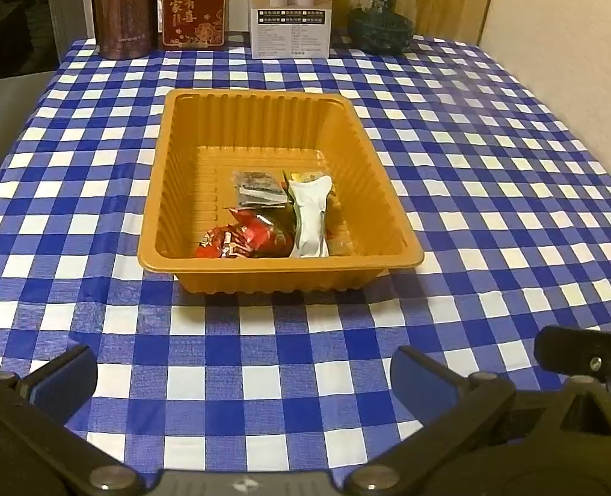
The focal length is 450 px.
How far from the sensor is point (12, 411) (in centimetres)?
6.9

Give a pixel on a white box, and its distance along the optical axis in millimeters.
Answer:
(291, 2), 646 millimeters

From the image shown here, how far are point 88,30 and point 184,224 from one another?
2.800 feet

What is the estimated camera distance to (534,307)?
0.399 metres

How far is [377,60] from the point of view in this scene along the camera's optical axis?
0.751 metres

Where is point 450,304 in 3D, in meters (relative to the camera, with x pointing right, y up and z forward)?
(0.133, -0.051, 0.393)

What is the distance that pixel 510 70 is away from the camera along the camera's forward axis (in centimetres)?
82.3

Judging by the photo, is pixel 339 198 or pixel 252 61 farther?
pixel 252 61

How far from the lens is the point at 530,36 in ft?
2.416

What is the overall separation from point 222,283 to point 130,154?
23.9 centimetres

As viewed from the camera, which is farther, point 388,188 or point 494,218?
point 494,218

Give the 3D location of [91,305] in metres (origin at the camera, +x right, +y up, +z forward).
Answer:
(-0.176, -0.049, 0.340)

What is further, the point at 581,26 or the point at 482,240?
the point at 581,26

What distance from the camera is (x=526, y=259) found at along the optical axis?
0.444 meters

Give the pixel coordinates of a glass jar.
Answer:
[381,8]

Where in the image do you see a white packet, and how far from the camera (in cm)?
(312,215), 40.1 cm

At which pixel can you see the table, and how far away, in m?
[497,173], 0.552 m

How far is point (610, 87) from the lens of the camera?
1.869 feet

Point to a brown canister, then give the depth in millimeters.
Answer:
[124, 2], 603 millimeters

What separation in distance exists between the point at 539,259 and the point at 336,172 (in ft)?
0.820

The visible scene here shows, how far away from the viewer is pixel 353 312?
375 millimetres

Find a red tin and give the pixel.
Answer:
(195, 5)

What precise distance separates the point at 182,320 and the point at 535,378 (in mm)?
306
